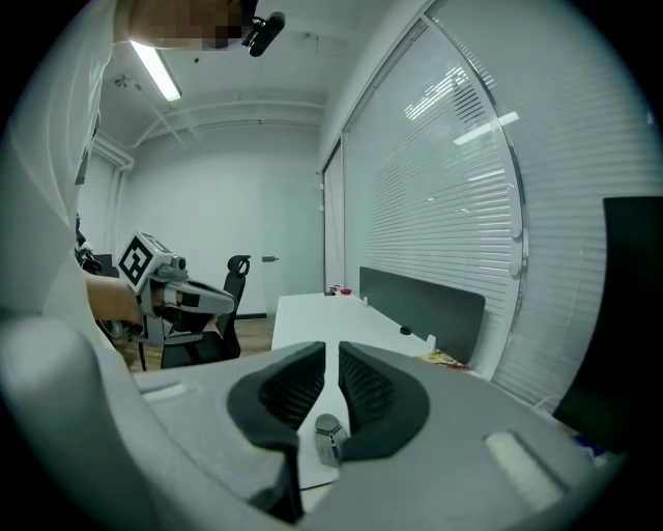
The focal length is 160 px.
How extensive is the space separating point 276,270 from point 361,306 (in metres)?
1.669

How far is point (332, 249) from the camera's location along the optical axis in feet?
7.665

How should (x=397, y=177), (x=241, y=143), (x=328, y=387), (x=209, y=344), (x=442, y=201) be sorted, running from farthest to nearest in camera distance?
(x=241, y=143), (x=209, y=344), (x=397, y=177), (x=442, y=201), (x=328, y=387)

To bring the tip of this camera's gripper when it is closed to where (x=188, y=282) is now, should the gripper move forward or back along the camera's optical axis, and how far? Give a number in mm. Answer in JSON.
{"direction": "forward", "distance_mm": 97}

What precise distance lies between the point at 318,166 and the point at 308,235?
1.240 metres

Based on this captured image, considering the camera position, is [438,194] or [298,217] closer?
[438,194]

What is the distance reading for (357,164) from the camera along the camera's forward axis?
1.166 metres

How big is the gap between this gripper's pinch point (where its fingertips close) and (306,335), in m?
0.631

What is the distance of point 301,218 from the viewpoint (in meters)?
2.350

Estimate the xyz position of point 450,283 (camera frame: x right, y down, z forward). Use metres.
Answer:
(0.431, 0.071, 0.489)

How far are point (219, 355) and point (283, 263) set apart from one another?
62.49 inches

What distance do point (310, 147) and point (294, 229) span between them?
1552mm

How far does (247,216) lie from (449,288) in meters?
2.653

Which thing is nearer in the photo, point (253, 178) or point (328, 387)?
point (328, 387)

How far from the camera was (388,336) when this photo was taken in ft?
2.086

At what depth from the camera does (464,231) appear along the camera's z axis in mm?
429

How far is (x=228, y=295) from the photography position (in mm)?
223

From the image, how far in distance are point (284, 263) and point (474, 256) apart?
2267 mm

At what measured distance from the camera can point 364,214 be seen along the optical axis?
1.118 meters

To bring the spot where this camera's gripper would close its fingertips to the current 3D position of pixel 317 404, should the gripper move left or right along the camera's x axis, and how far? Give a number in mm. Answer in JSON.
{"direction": "left", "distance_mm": 30}

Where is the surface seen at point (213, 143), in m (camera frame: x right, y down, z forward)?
(-2.114, -2.156, 1.953)

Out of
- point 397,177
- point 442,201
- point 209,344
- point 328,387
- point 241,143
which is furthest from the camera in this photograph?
point 241,143

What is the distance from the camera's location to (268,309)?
7.542 ft

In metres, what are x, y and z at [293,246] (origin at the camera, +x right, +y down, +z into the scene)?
(-0.595, -0.277, 2.343)

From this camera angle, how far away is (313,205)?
2.382m

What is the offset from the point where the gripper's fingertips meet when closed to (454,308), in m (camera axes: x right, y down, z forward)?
(0.411, 0.094, 0.323)

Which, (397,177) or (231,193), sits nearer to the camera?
(397,177)
